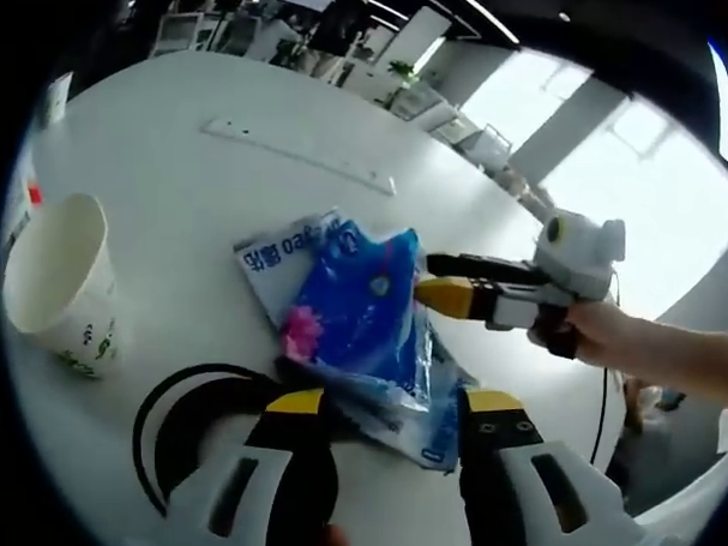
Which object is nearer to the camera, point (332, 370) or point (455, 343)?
point (332, 370)

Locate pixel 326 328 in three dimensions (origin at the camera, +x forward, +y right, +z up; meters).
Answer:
(0.151, -0.023, -0.033)

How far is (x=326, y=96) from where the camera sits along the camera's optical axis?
1.787 ft

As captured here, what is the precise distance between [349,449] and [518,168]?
2995 mm

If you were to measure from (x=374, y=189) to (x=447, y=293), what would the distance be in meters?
0.23

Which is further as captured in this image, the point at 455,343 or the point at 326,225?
the point at 455,343

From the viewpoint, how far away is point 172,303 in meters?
0.13

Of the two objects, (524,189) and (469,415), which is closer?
(469,415)

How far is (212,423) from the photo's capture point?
0.10 meters

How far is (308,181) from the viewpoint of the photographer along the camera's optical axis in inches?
10.87

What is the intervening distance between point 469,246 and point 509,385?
0.23 metres

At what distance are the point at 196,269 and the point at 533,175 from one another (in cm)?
287.4

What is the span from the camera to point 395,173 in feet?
1.36

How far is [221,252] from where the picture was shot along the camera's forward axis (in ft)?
0.56

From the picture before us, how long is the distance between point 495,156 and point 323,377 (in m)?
2.29

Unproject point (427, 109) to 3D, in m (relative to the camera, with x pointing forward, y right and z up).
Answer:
(1.234, 0.347, 0.961)

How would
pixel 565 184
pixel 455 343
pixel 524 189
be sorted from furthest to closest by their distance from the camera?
pixel 565 184 > pixel 524 189 > pixel 455 343

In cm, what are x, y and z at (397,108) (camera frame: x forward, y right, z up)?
(246.1, 34.0, 189.0)

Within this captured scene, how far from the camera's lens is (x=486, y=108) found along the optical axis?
2.88m

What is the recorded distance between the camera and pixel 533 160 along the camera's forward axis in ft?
6.87

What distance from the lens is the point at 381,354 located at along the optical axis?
0.14 metres

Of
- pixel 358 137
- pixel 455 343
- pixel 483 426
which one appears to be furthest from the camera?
pixel 358 137

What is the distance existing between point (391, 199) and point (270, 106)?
289mm
